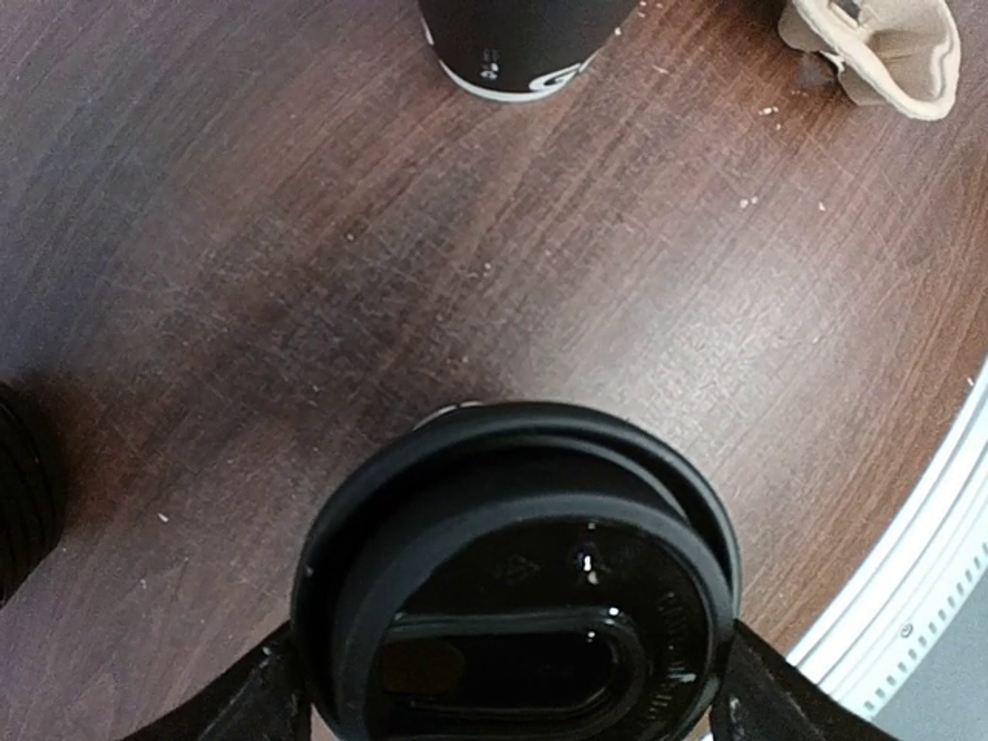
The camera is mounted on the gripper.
(1) How far apart are the fingertips and the cup at x=505, y=50, in millimeters?
Solution: 157 mm
